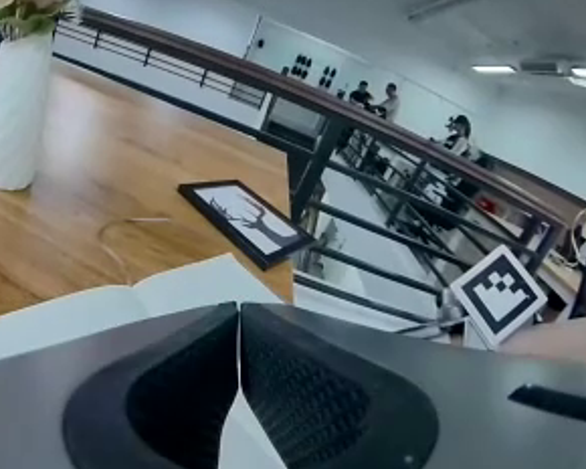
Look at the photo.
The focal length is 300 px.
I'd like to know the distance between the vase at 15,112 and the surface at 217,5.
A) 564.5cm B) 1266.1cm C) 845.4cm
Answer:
A) 564.5cm
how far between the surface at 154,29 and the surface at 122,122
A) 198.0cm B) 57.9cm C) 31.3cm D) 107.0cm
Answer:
B) 57.9cm
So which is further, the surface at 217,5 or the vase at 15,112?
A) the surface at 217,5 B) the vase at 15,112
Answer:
A) the surface at 217,5
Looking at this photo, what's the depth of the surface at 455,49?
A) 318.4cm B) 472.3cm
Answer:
B) 472.3cm
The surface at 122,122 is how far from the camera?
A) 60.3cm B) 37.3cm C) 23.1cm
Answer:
A) 60.3cm
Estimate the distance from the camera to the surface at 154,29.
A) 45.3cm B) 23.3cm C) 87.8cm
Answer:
C) 87.8cm
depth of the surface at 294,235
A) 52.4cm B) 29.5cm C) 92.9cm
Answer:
A) 52.4cm
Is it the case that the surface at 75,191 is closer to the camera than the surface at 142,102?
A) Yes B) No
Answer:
A) Yes
